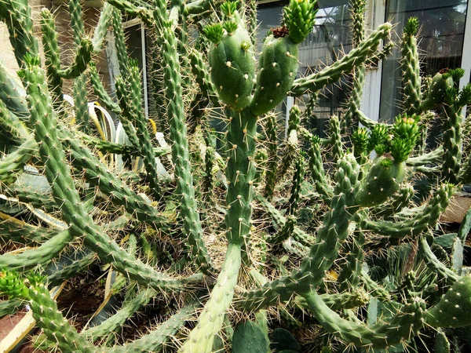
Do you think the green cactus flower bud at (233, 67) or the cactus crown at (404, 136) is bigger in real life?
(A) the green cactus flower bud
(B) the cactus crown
(A)
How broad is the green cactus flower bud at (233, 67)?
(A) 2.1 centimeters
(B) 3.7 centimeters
(B)
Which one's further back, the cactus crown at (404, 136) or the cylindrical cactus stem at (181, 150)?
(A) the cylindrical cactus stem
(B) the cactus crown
(A)
